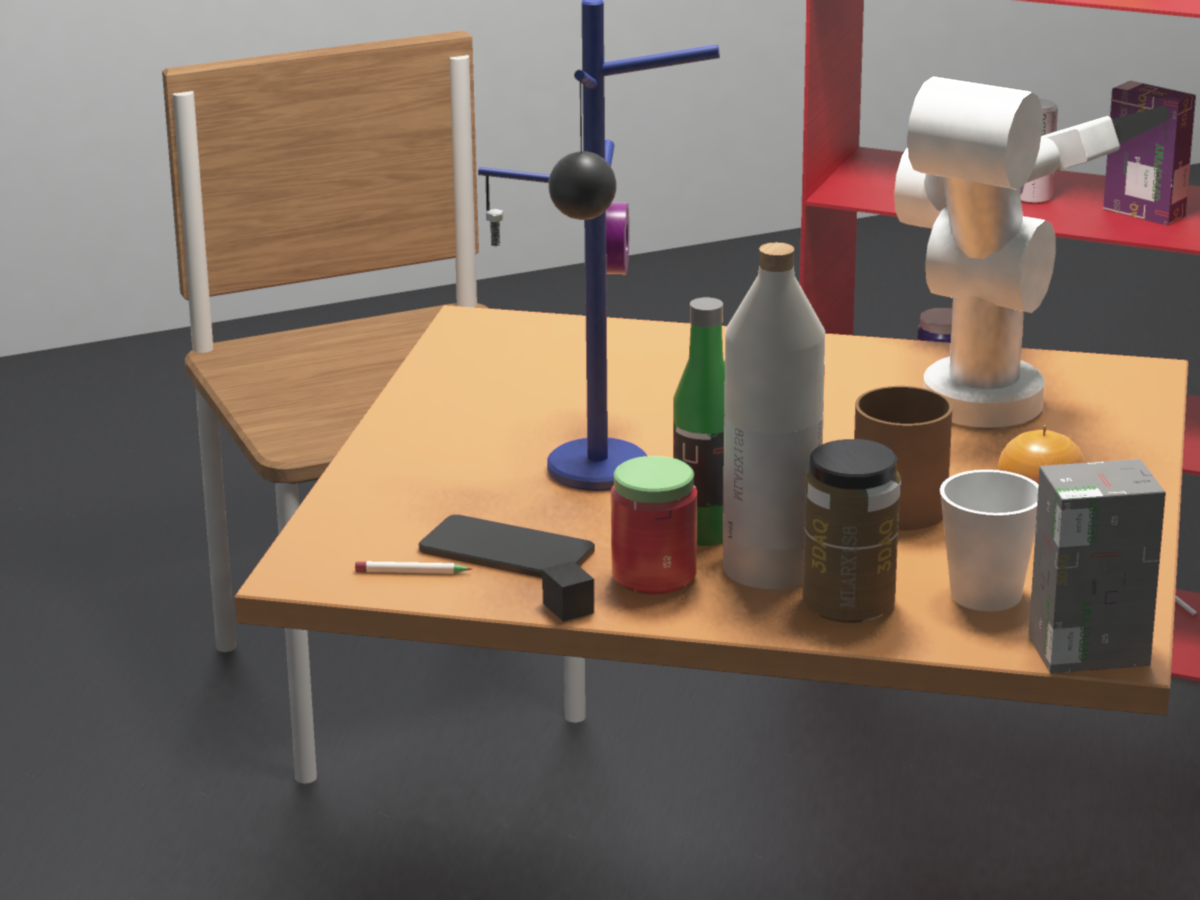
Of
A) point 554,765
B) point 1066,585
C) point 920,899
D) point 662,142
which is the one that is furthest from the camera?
point 662,142

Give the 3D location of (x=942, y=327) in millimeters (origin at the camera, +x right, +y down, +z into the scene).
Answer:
(478, -171, 3769)

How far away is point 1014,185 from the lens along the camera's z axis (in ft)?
8.51

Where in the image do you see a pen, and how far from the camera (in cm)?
(409, 567), 246.5 cm

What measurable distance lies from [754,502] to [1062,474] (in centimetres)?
28.8

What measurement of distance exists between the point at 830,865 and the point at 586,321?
39.86 inches

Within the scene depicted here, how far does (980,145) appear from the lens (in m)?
2.57

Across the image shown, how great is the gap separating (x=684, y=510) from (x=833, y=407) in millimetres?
442

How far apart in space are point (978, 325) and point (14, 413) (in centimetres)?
231.1

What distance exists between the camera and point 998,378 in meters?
2.74

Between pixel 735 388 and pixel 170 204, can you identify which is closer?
pixel 735 388

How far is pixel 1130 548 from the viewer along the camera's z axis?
88.61 inches

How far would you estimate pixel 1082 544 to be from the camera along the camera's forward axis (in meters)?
2.24

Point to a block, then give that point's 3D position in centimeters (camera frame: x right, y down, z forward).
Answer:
(568,591), at (-2.8, 12.4, 237.4)

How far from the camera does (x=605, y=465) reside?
2.64 m

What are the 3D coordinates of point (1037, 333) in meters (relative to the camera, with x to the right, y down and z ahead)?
(0.786, -0.209, 4.851)

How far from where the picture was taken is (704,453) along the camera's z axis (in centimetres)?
247.4

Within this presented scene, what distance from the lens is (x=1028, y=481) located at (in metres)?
2.40

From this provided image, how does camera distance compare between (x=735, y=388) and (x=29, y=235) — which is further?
(x=29, y=235)
